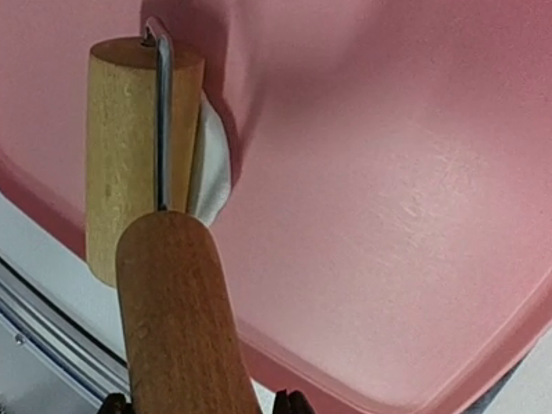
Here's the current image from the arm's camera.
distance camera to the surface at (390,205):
16.3 cm.
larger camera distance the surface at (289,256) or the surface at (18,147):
The surface at (18,147).
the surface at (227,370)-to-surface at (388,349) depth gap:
10.9 cm.
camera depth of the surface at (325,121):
15.7 cm.
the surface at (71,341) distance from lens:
34.6 cm.
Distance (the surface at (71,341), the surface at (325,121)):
29.3 cm.
